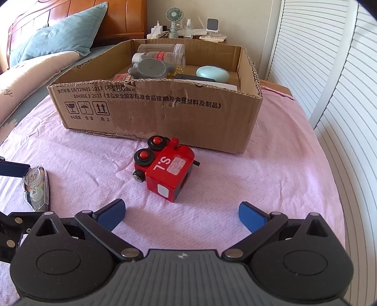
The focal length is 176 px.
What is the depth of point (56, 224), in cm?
6.3
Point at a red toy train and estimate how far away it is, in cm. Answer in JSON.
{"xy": [165, 164], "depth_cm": 14.9}
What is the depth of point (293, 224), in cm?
7.4
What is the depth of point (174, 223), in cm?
14.3
